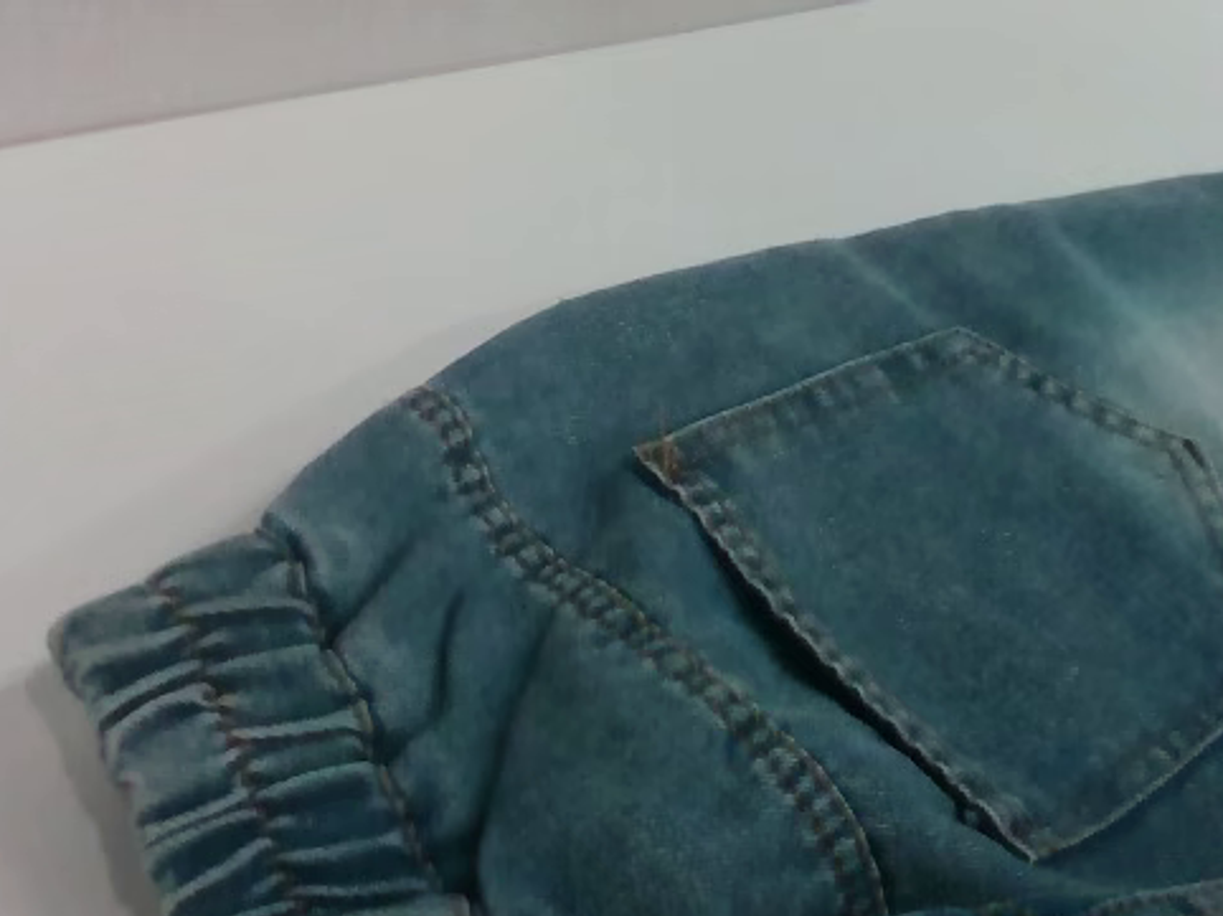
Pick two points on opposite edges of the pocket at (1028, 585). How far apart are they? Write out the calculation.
Physical span ~ 13.4 cm
Edge pixels: (848, 365), (1179, 770)
Span in pixels = sqrt((1179 - 848)**2 + (770 - 365)**2) = 523 px
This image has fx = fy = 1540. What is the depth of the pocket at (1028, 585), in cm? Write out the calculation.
Depth = focal length * physical span / span in pixels = 1540 * 13.4 / 523 = 39.5 cm
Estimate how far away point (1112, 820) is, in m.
0.34
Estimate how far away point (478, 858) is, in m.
0.29
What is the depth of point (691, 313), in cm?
39.7
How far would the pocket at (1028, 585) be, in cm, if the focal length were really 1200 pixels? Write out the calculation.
Depth = focal length * physical span / span in pixels = 1200 * 13.4 / 523 = 30.7 cm
